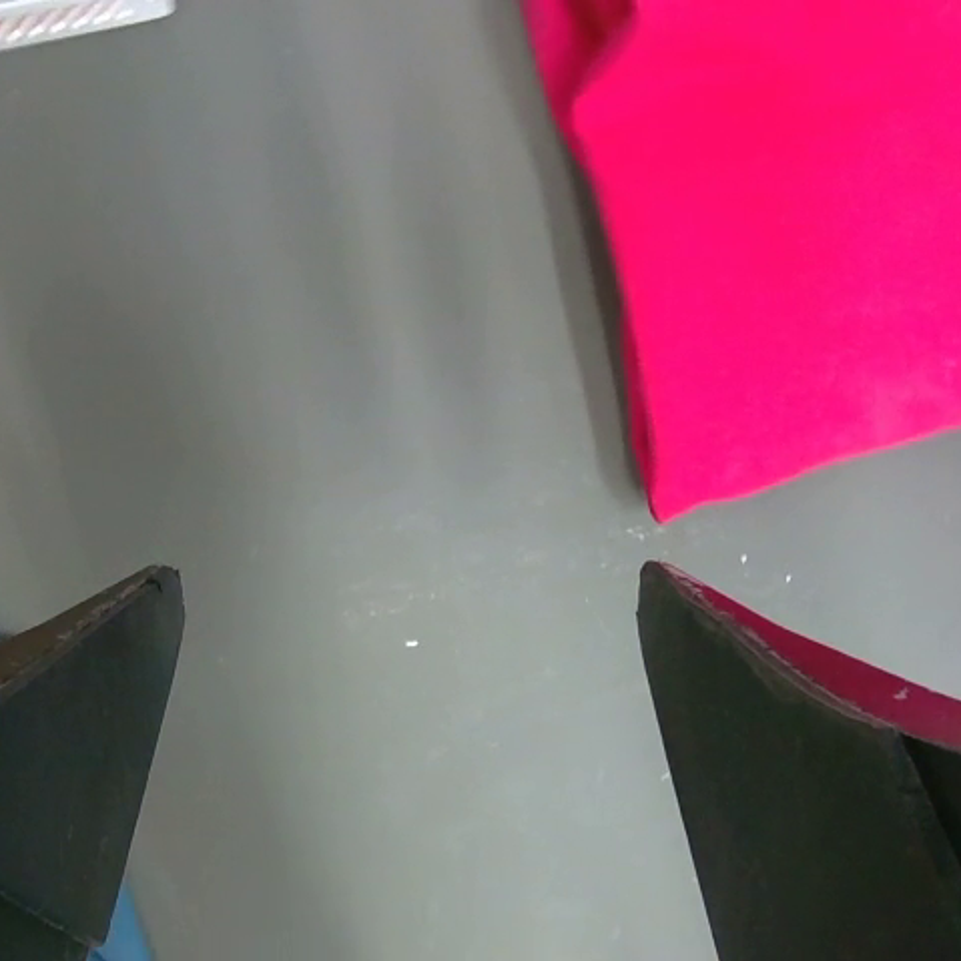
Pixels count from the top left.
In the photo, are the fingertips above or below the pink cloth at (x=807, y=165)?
below
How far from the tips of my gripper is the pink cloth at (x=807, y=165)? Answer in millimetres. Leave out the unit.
190
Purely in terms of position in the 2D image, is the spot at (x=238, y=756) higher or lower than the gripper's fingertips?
lower
